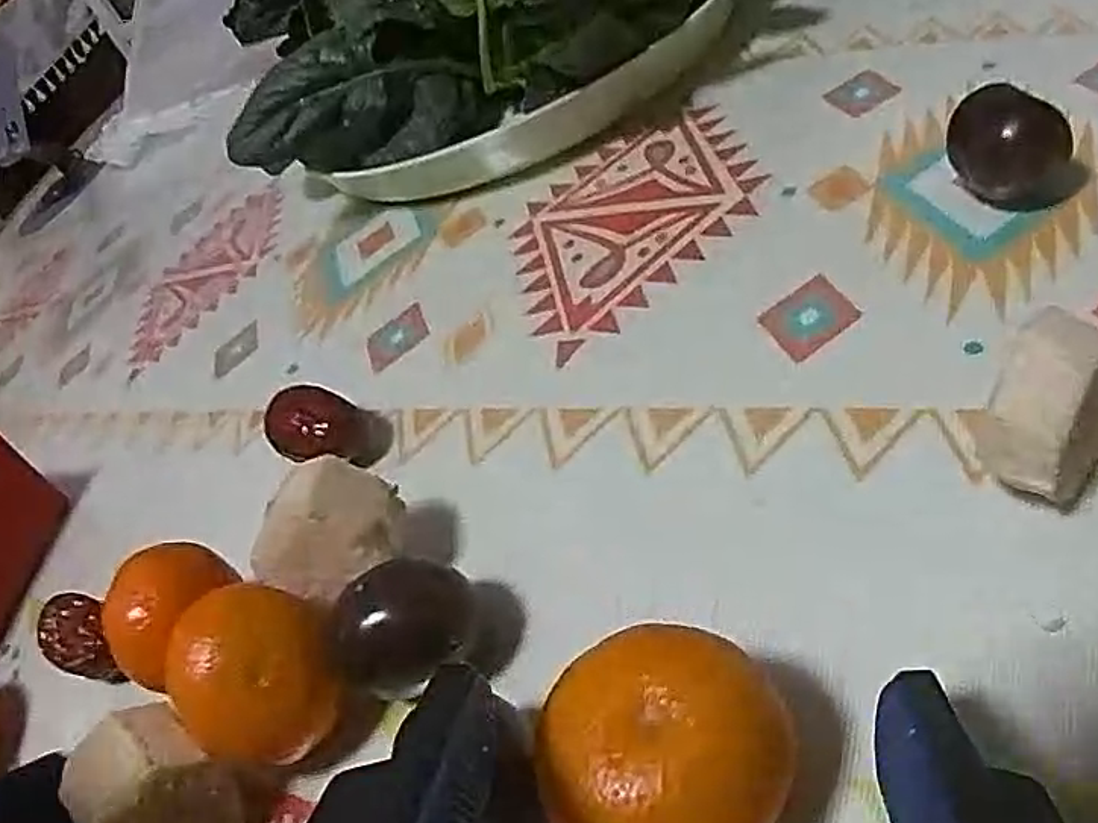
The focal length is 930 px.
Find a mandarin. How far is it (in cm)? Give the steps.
Pixel: (663, 743)
Opposite edges: (536, 751), (796, 751)
Apparent span = 796 − 536 = 260 px
Actual span ≈ 3.4 cm
Depth = focal length × actual span ÷ apparent span = 930 × 3.4 ÷ 260 = 12.2 cm
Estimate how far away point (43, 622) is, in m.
0.190
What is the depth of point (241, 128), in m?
0.260
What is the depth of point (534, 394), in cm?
20.7
